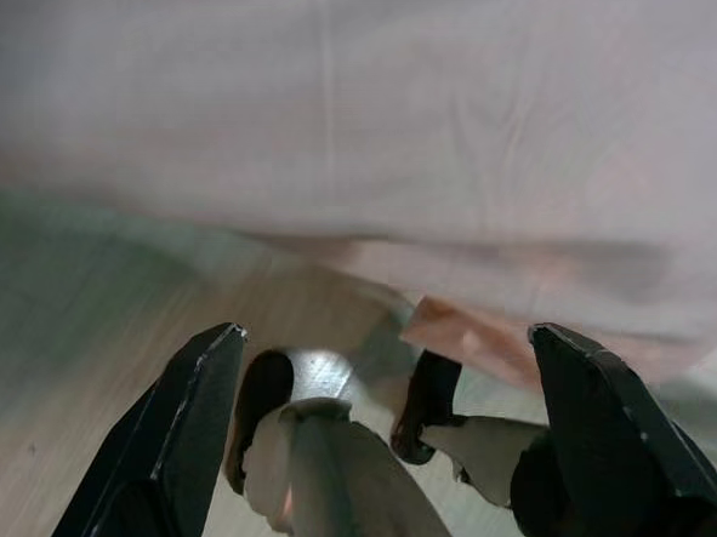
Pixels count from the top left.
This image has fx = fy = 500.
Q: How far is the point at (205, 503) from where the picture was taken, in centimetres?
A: It's 8.2 cm away.
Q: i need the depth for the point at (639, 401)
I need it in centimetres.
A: Somewhere near 7.7 cm.
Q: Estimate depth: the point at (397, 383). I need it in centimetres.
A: That's 69.6 cm.
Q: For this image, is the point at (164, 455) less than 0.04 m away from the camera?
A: Nope.
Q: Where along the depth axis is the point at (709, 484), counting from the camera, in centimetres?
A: It's about 6.4 cm away.
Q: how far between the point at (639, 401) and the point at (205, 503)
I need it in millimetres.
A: Straight line: 72 mm.
